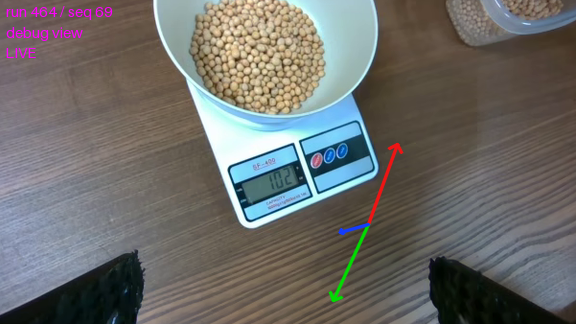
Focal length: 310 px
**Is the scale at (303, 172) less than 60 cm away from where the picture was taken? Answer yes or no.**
yes

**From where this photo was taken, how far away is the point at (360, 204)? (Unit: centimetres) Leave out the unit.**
32.6

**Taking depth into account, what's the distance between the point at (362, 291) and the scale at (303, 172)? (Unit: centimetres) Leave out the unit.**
13.6

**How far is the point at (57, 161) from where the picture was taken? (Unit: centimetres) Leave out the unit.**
27.9

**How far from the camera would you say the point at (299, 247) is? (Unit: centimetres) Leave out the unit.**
30.7

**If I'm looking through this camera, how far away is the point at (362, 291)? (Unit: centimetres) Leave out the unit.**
31.1

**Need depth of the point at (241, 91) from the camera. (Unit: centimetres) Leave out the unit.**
26.5

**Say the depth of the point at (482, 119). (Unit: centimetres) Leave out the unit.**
37.3

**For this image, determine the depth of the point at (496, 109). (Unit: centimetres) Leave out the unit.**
38.0

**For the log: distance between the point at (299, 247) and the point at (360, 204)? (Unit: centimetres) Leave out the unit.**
7.9

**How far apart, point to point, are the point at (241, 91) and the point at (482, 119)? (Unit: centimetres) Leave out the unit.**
29.8

